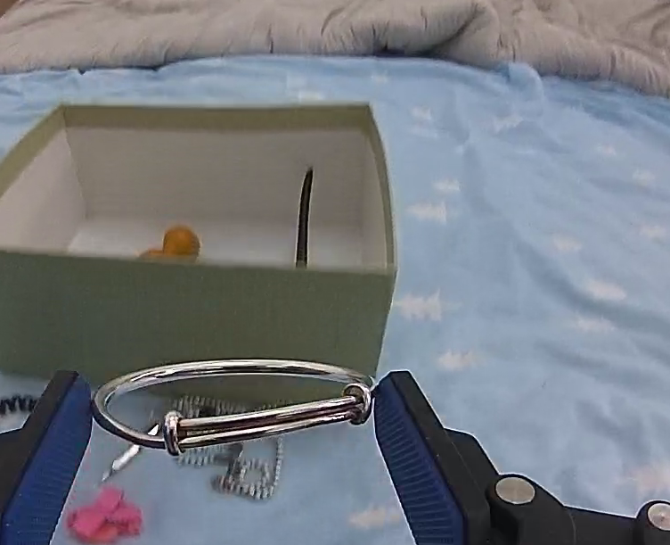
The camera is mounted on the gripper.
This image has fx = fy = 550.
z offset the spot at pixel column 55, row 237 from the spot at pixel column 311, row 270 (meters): 0.14
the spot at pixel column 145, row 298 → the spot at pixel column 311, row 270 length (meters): 0.08
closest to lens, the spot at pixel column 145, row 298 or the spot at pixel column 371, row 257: spot at pixel column 145, row 298
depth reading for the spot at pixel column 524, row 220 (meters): 0.45
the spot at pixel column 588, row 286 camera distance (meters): 0.40
